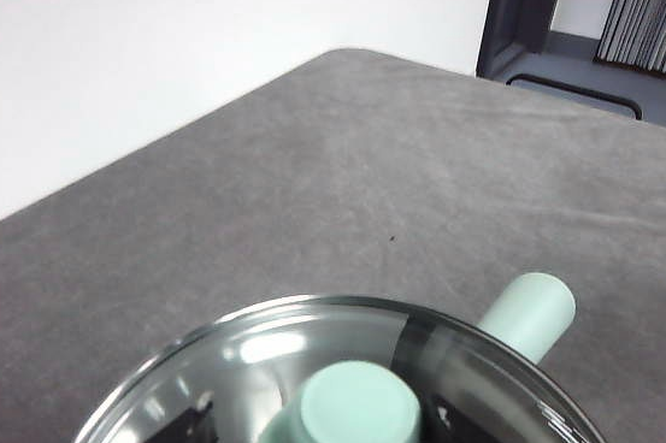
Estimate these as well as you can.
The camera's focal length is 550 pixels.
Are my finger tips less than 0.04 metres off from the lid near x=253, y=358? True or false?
False.
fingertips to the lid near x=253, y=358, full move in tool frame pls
Left by 0.025 metres; down by 0.023 metres; forward by 0.069 metres.
